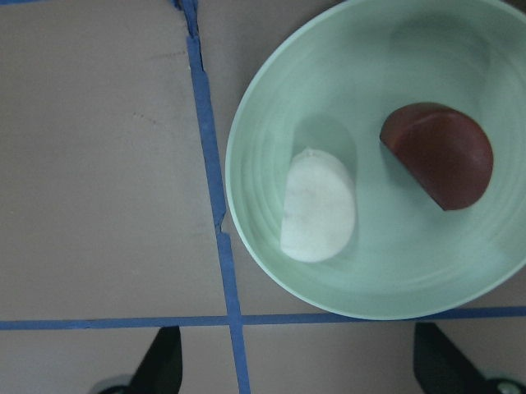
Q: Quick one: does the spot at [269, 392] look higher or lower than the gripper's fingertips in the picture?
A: In the picture, the spot at [269, 392] appears lower than the gripper's fingertips.
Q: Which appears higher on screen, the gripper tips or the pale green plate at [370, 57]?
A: The pale green plate at [370, 57] is higher in the frame.
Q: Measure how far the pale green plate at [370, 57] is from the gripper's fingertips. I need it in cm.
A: 15.0 centimeters away.
